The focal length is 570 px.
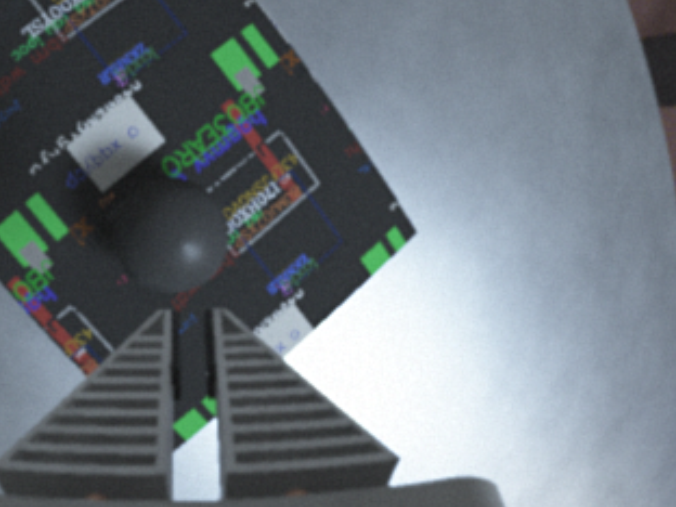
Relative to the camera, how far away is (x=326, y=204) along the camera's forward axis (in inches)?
9.96

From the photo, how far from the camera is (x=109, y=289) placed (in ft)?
0.704

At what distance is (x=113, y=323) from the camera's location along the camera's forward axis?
0.217 meters

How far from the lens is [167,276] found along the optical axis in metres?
0.187

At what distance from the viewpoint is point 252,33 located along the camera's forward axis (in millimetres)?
227

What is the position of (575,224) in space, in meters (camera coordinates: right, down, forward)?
(0.160, -0.017, 0.361)

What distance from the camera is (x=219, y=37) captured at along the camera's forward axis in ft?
0.724

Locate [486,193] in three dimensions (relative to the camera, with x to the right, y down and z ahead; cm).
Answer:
(8.6, -3.3, 32.0)

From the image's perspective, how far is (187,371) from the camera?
235 mm

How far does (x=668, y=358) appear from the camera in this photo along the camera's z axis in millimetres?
451

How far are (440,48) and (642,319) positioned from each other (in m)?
0.279
